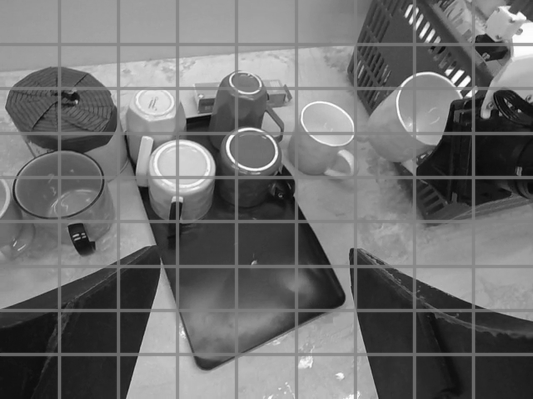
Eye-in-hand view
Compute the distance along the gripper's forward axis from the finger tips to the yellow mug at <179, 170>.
Approx. 213mm.

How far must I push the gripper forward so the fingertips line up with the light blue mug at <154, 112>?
Approx. 267mm.

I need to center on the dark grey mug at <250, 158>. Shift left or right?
My answer: left.

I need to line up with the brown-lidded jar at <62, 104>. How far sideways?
From here, 234mm to the left.

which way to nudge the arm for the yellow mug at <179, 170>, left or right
I'm going with left.

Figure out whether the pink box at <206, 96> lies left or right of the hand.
Looks like left.

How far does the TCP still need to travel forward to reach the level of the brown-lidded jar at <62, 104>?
That'd be 257mm.

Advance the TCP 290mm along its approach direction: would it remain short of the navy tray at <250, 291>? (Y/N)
N

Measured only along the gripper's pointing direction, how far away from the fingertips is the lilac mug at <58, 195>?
About 198mm, forward only.

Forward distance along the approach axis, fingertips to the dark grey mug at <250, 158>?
Roughly 247mm.

